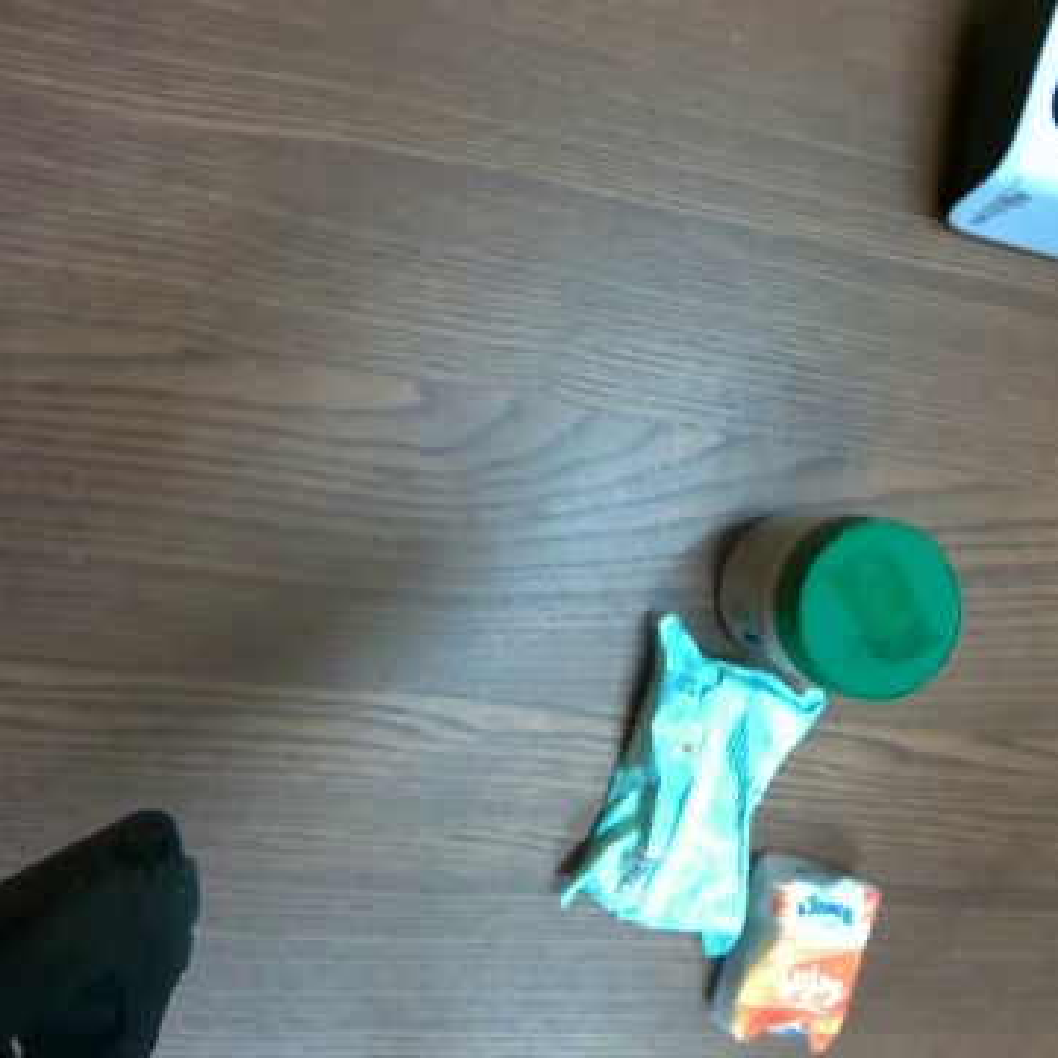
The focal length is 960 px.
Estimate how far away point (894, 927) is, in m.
0.442
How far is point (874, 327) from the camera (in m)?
0.430
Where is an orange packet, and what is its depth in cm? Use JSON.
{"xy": [794, 959], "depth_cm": 39.2}
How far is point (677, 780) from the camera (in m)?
0.380
